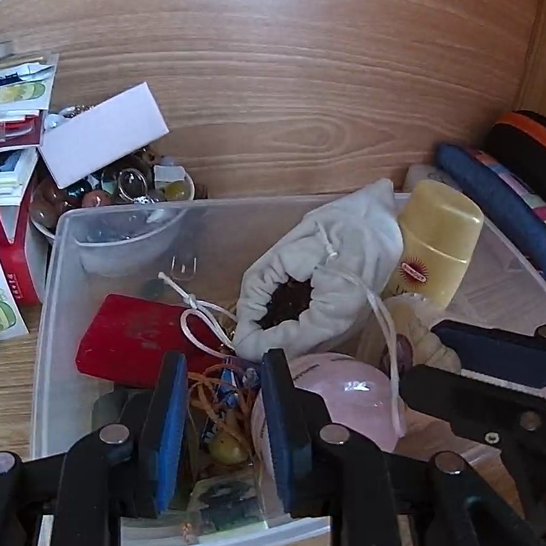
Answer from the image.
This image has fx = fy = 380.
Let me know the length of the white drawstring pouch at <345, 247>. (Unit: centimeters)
9.5
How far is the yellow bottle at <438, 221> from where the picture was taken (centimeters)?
15.9
